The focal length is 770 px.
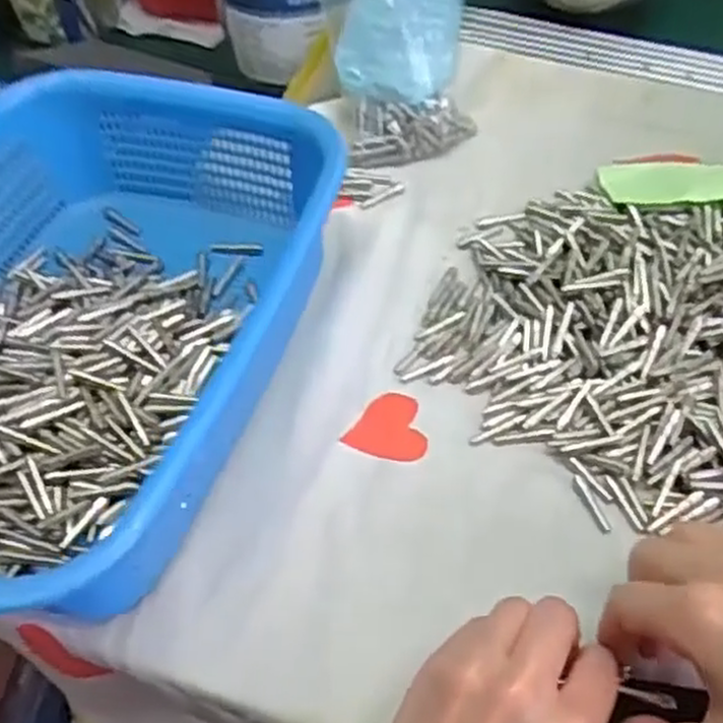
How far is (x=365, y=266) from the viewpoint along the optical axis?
441 mm

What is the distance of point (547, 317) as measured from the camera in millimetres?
390

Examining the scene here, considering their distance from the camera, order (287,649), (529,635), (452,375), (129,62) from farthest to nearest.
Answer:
(129,62) > (452,375) > (287,649) > (529,635)

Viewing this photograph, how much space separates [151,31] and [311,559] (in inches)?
17.47

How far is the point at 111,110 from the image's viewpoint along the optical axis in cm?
46.9

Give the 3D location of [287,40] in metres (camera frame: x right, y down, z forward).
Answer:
(-0.042, -0.186, 0.490)

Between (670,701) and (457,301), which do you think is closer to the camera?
(670,701)

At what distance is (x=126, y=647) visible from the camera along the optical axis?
0.316 metres

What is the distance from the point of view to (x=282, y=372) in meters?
0.394

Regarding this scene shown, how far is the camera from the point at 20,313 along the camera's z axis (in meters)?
0.414

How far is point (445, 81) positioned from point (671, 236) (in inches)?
6.54

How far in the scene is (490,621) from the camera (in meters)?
0.259

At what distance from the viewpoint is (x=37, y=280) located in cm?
43.1

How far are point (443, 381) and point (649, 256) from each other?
0.410 feet

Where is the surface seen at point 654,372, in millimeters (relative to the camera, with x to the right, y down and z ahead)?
(142, 6, 369)

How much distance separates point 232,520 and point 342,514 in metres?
0.049

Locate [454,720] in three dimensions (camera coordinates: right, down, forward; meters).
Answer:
(0.029, 0.113, 0.229)

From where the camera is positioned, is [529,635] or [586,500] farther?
[586,500]

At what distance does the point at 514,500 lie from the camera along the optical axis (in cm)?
33.9

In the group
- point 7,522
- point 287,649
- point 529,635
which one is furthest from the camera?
point 7,522

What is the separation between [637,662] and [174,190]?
361mm

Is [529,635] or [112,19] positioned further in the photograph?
[112,19]

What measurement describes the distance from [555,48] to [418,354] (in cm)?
27.3
